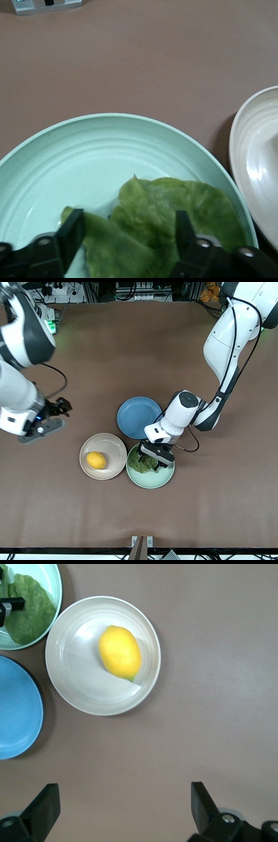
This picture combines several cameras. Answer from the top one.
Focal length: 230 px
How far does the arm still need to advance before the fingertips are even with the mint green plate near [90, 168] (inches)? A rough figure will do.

1 in

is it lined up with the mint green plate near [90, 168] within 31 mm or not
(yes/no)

no

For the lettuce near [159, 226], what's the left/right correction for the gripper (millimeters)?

right: 21 mm

